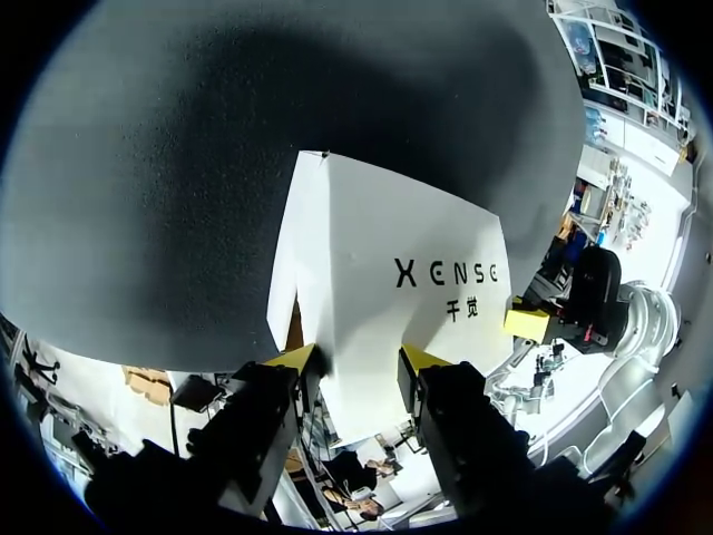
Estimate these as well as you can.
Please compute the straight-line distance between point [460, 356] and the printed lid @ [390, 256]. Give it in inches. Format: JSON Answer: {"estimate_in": 3.8}
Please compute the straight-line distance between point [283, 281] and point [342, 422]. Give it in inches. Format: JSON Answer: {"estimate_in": 3.9}
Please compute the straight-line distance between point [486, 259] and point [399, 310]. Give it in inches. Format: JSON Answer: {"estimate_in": 4.4}
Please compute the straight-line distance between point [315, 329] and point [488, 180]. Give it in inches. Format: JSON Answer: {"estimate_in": 9.9}
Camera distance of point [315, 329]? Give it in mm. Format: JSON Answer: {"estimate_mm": 119}
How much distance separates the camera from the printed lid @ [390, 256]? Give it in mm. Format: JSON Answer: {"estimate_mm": 127}
